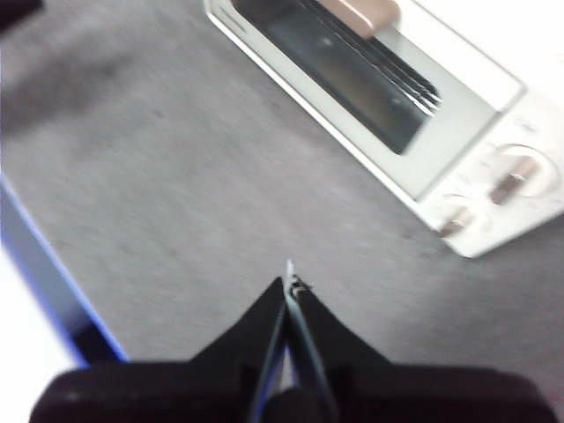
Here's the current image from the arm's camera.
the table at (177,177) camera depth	388 millimeters
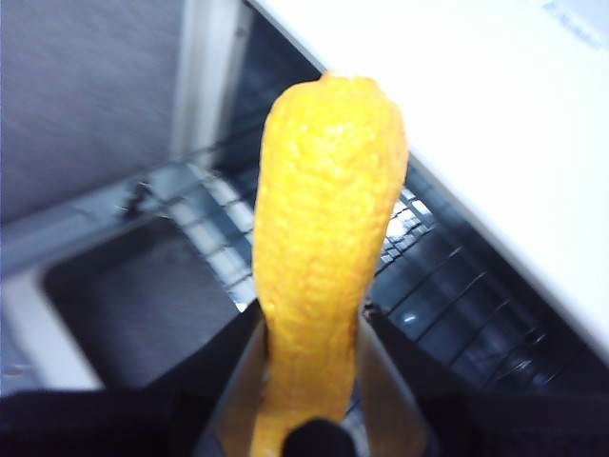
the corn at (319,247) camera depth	104 millimeters
